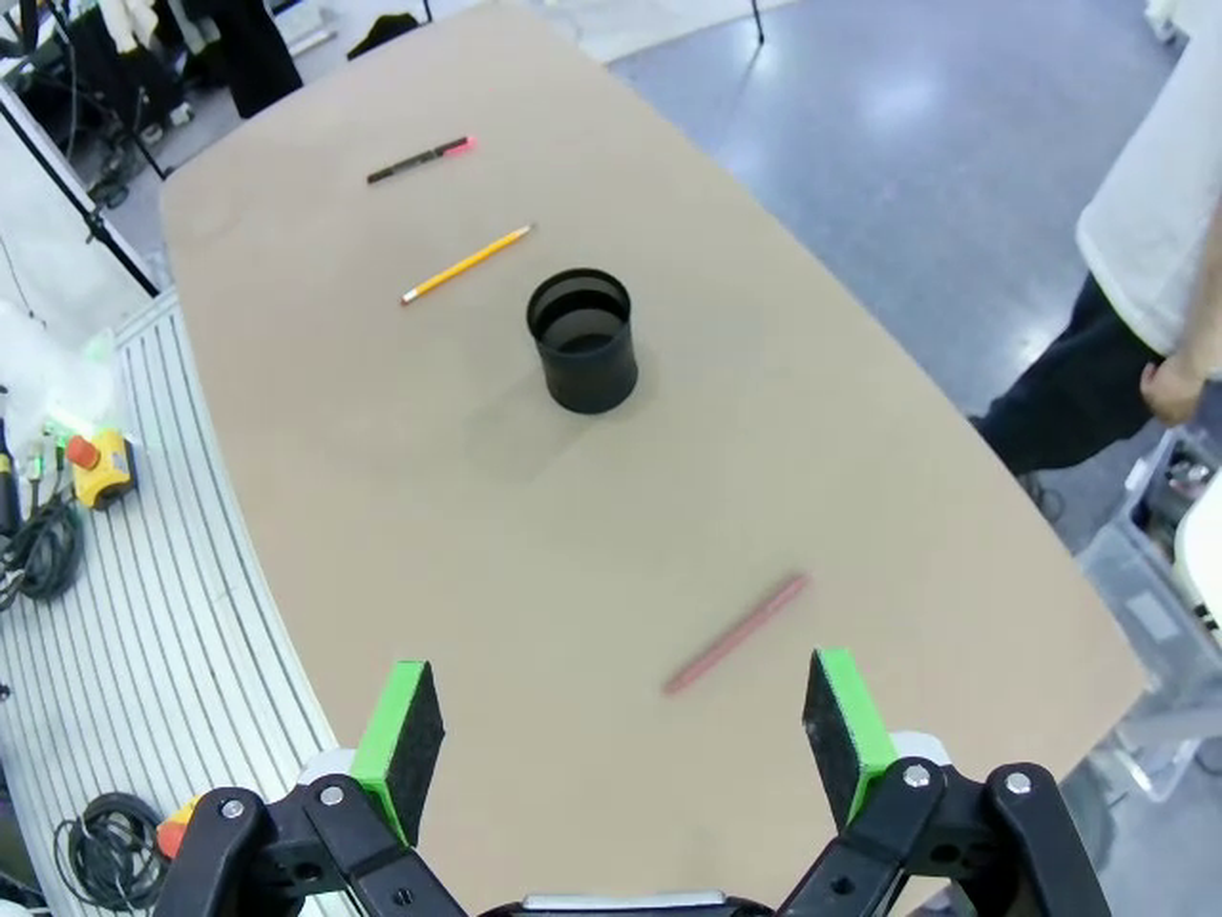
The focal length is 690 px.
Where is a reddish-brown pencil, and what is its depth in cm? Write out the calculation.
Position in the image: (787, 593)
Opposite edges: (666, 693), (806, 575)
Apparent size = √((806 − 666)² + (693 − 575)²) = 183 px
Physical size ≈ 14.1 cm
Depth = focal length × physical size ÷ apparent size = 690 × 14.1 ÷ 183 = 53.2 cm
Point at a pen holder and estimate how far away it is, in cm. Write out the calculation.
Position in the image: (579, 316)
Opposite edges: (574, 271), (589, 413)
Apparent size = √((589 − 574)² + (413 − 271)²) = 143 px
Physical size ≈ 12.0 cm
Depth = focal length × physical size ÷ apparent size = 690 × 12.0 ÷ 143 = 57.9 cm
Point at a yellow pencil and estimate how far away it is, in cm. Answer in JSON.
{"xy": [506, 239], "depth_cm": 67.6}
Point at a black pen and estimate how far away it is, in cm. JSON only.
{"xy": [461, 144], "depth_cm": 73.6}
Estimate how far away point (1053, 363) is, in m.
0.915
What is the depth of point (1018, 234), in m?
1.775
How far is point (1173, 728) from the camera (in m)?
1.102
